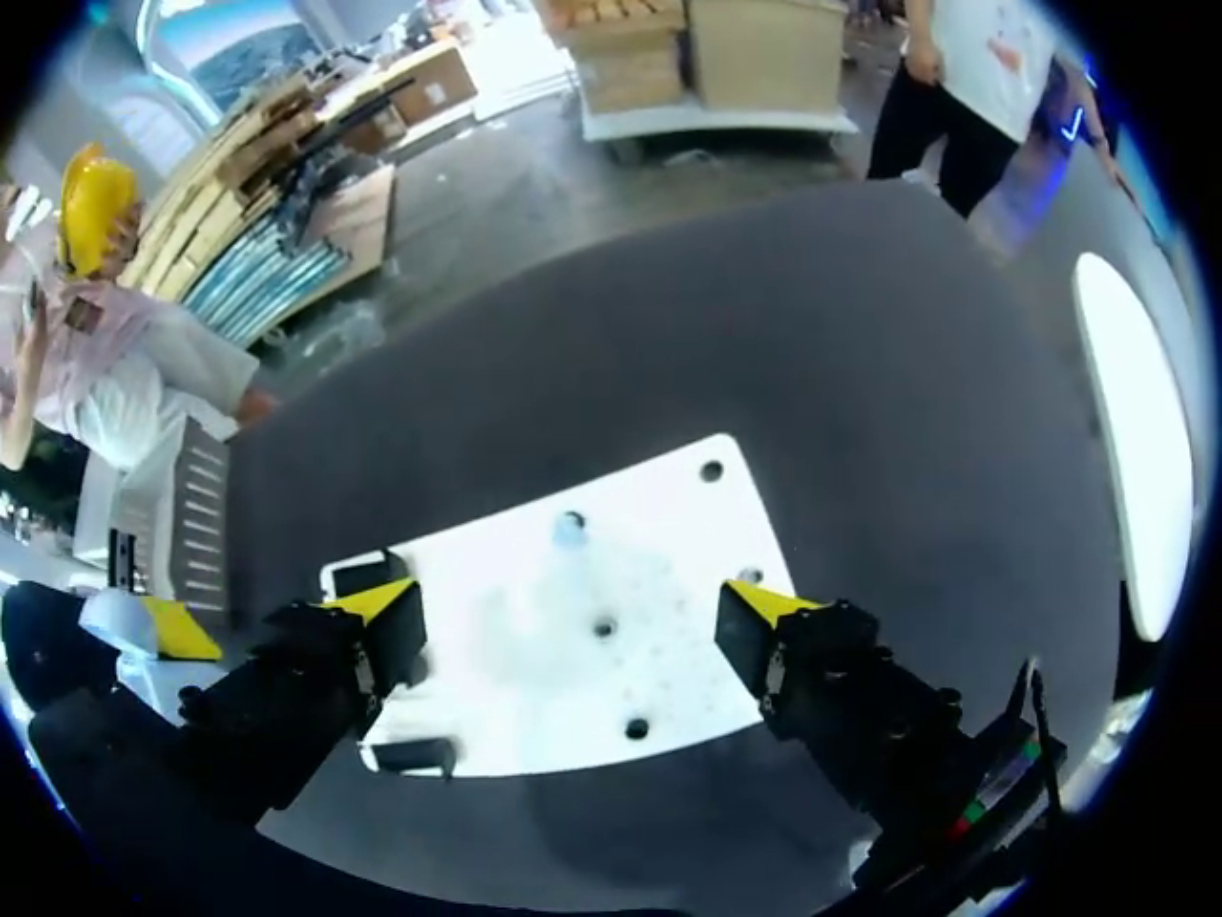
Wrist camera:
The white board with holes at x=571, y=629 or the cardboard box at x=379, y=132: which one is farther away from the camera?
the cardboard box
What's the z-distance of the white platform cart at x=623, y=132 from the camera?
1.168 m
